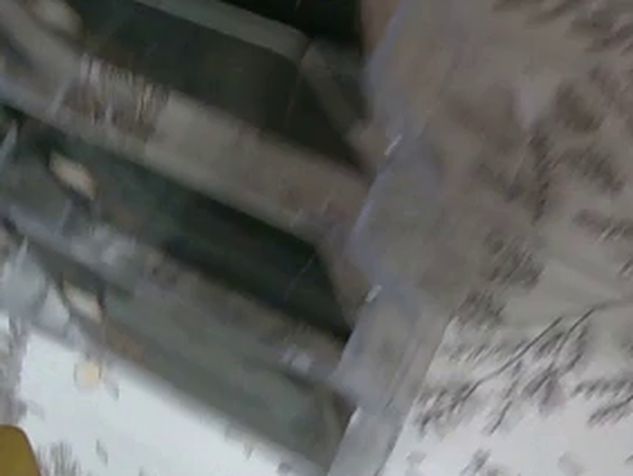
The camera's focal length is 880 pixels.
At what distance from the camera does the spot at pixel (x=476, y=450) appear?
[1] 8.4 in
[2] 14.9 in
1

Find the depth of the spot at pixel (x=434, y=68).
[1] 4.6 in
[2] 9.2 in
2

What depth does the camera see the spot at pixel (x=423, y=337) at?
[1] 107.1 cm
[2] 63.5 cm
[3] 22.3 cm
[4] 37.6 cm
3

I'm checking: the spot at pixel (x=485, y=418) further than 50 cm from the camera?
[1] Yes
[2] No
2

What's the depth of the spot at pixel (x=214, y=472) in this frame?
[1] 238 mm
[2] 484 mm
1

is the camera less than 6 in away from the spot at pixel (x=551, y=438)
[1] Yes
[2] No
2

